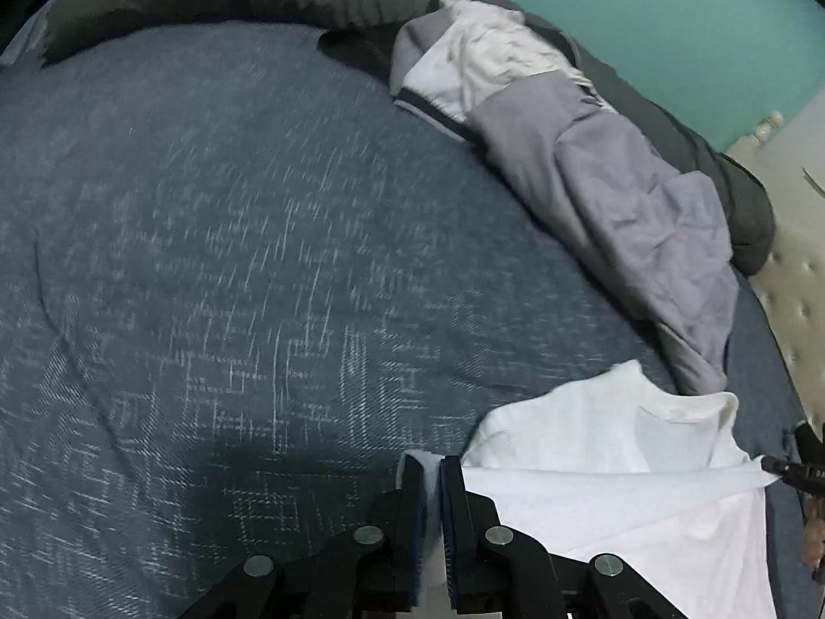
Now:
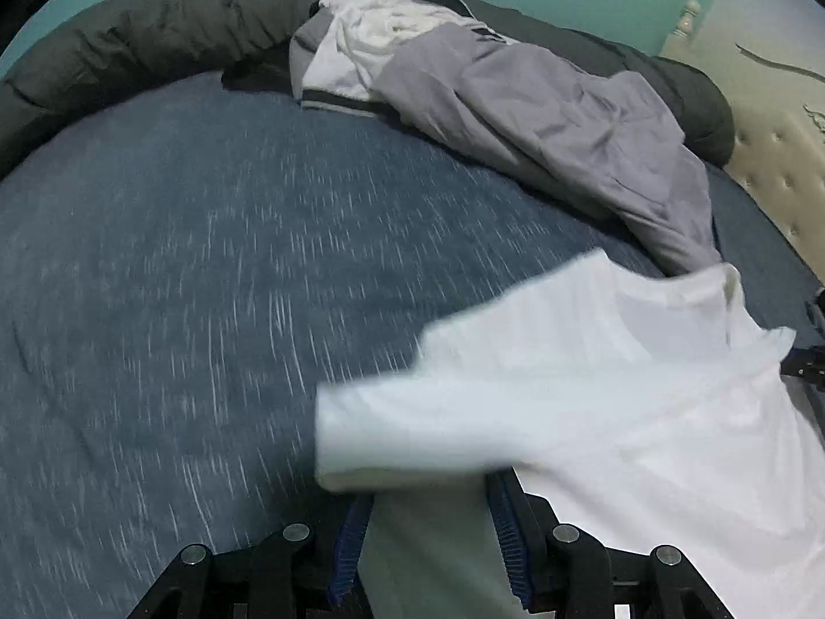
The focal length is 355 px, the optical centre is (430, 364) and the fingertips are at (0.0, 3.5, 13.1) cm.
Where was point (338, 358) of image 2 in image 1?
[403, 417]
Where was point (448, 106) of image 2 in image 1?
[542, 166]
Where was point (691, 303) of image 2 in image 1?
[689, 420]
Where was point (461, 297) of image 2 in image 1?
[516, 376]
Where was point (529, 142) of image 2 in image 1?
[604, 232]
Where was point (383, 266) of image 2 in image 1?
[453, 324]
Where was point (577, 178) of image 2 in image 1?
[634, 282]
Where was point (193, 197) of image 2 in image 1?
[273, 174]
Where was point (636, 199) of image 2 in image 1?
[675, 313]
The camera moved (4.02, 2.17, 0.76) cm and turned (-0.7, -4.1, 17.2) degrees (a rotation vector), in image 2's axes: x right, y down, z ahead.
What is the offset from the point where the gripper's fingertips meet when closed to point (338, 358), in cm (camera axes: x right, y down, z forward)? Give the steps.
Same point in image 1: (403, 417)
Lens distortion: small
Corrected for the turn = (403, 417) rotated by (0.7, 4.1, -17.2) degrees = (444, 414)
Parallax in x = 444 − 338 = 106 px
Pixels from centre = 444 − 430 = 14 px
Depth = (focal length × move right − pixels from centre × move ahead) ÷ parallax = (355 × 4.02 − 14 × 0.76) ÷ 106 = (1427.1 − 10.64) ÷ 106 = 1416.46 ÷ 106 = 13.4 cm
Right of the camera = (x − centre x) × depth ÷ focal length = (338 − 430) × 13.4 ÷ 355 = -3.5 cm
Down from the camera = (y − centre y) × depth ÷ focal length = (358 − 364) × 13.4 ÷ 355 = -0.2 cm
Offset = (right, down, depth) − fingertips = (-3.5, -0.2, 13.4) − (0.0, 3.5, 13.1) = (-3.5, -3.7, 0.3) cm
Between the fingers? no
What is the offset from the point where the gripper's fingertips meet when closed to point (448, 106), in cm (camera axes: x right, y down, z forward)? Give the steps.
Same point in image 1: (542, 166)
Lens distortion: too large to triangulate
Estimated depth ≈ 22.9 cm
Right of the camera ≈ 1.5 cm
Down from the camera ≈ -20.7 cm
Offset = (right, down, depth) − fingertips = (1.5, -20.7, 22.9) − (0.0, 3.5, 13.1) = (1.5, -24.2, 9.8) cm
Between the fingers? no
